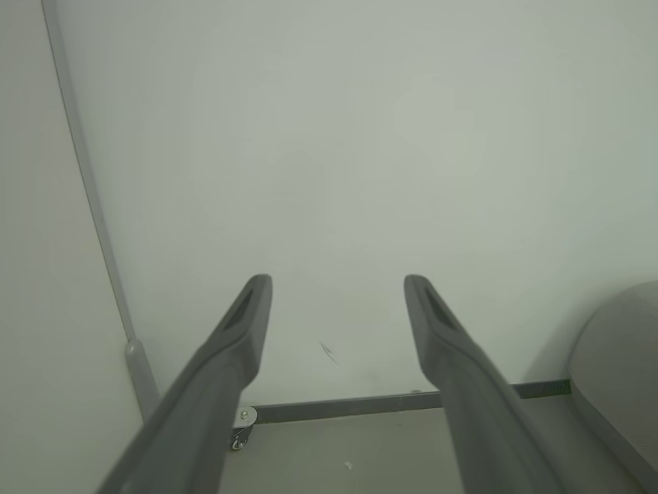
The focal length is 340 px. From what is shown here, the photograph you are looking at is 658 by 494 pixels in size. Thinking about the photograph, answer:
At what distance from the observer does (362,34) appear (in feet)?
1.450

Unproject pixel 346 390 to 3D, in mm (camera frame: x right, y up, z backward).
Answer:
(36, -294, -690)

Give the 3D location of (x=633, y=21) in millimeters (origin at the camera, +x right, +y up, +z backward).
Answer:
(451, 335, -443)

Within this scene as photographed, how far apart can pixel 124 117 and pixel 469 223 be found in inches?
21.66

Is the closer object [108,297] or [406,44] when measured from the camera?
[406,44]

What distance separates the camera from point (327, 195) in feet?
1.729

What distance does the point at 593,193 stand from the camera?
54.9 cm

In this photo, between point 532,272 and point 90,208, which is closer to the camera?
point 90,208

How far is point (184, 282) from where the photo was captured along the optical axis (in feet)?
1.850

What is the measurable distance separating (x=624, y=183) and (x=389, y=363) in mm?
536

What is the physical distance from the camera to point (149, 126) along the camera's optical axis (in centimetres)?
47.1

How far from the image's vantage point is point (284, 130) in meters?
0.486

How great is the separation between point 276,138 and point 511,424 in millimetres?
481

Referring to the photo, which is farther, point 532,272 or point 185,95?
point 532,272

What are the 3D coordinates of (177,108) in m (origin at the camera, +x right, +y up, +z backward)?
(-0.210, 0.192, -0.465)

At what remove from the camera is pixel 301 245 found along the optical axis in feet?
1.826

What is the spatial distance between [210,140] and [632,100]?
657 mm

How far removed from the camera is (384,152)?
50.7 centimetres

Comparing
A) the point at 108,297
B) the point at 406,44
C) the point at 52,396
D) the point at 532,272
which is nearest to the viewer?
the point at 52,396

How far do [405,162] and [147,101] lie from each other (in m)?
0.379

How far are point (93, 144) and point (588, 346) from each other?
0.903 metres

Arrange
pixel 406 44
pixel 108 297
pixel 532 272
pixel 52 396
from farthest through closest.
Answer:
1. pixel 532 272
2. pixel 108 297
3. pixel 406 44
4. pixel 52 396

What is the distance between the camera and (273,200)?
52.4cm
